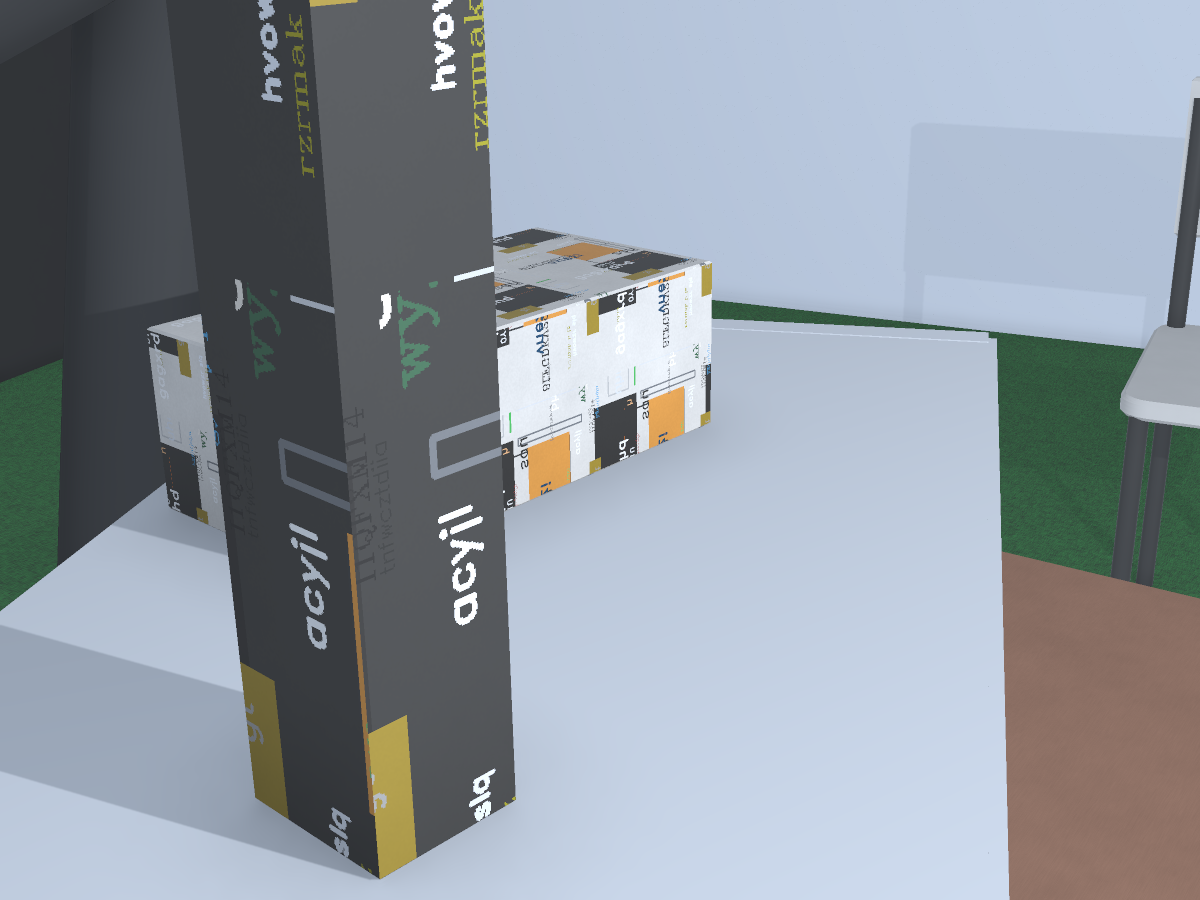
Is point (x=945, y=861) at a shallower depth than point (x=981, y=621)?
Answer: Yep.
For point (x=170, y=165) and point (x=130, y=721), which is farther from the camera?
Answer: Point (x=170, y=165).
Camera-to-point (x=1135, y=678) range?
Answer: 1.094 metres.
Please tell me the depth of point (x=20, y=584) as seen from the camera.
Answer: 2.724 metres.
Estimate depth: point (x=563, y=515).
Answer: 0.496 metres.
